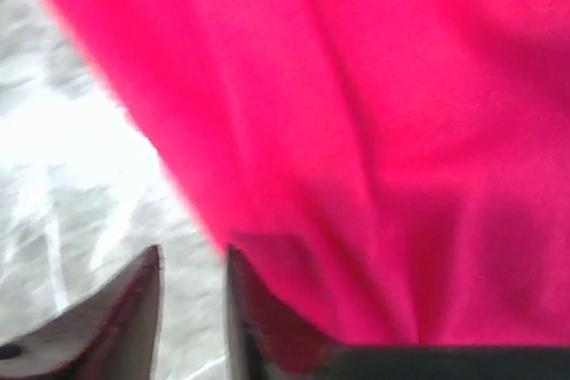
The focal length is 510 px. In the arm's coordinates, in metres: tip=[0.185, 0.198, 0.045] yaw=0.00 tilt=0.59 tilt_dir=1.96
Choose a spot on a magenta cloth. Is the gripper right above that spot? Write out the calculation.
Magenta cloth: at (365, 75)
Going straight down, the gripper lands at: (219, 220)
Gap right in the picture ≈ 0.045 m
Gap up in the picture ≈ 0.051 m
Picture right, in the arm's axes = (cos(yaw), sin(yaw)) = (cos(0.00), sin(0.00)) = (1.000, 0.000)
Picture up, in the arm's axes = (-sin(yaw), cos(yaw)) = (0.000, 1.000)
Move = gap right * picture right + gap up * picture up = 0.045 * (1.000, 0.000) + 0.051 * (0.000, 1.000) = (0.045, 0.051) m
Target = tip + move = (0.185, 0.198) + (0.045, 0.051) = (0.230, 0.249) m
Length of the move = sqrt(0.045^2 + 0.051^2) = 0.068 m
Lined up (within 0.02 m)? 0.068 >= 0.02, so no
